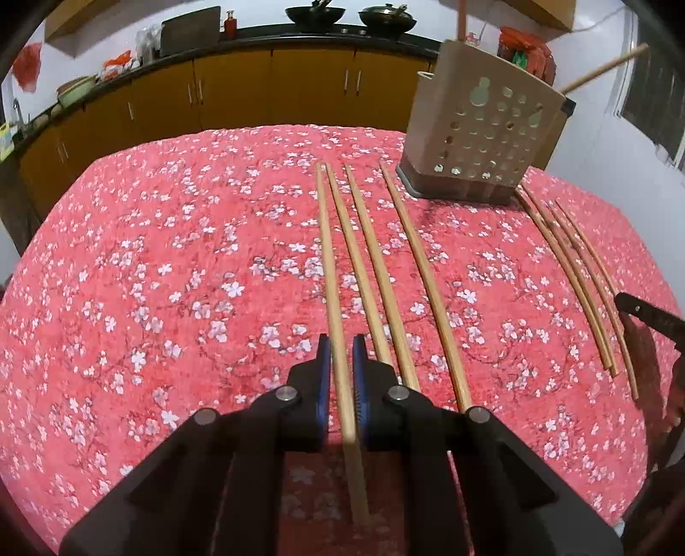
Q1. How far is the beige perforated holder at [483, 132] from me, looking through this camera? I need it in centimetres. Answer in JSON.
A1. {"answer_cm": 16.8}

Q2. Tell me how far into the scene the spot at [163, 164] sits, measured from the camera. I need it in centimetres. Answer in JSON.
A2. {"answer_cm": 23.1}

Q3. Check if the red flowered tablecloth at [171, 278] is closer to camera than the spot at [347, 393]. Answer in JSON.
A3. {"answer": false}

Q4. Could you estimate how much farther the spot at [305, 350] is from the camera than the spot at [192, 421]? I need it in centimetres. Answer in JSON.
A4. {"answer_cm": 6.6}

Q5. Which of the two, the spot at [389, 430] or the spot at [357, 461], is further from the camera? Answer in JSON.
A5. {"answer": "spot at [357, 461]"}

